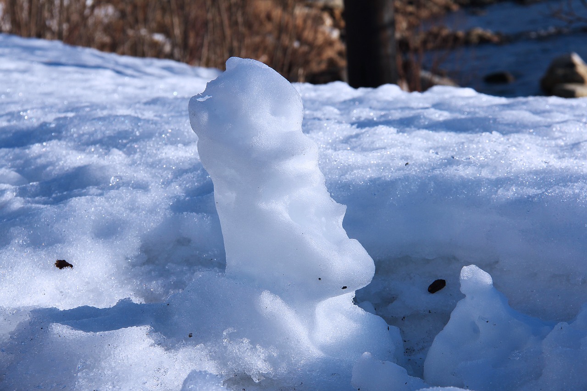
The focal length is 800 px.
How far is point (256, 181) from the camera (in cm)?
71.3
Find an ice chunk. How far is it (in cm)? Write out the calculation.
Position in the image: (275, 236)
Opposite edges: (233, 57), (306, 360)
Size in the image = sqrt((306 - 233)^2 + (360 - 57)^2) = 312 px
True size: about 28.0 cm
Depth = focal length * true size / size in the image = 800 * 28.0 / 312 = 71.8 cm
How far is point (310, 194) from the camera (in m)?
0.727
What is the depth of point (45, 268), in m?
0.812
